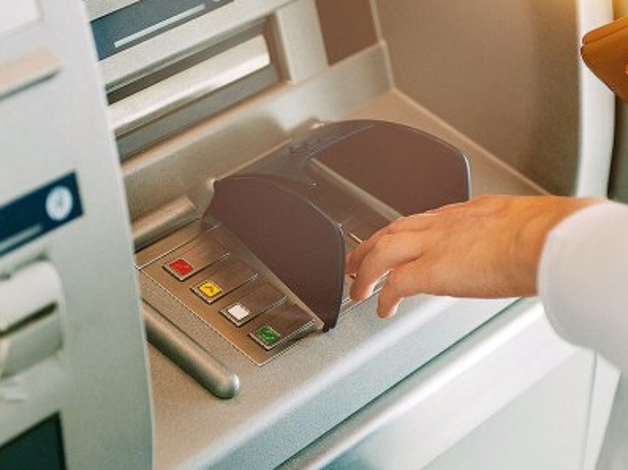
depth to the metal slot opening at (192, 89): 1.6 meters
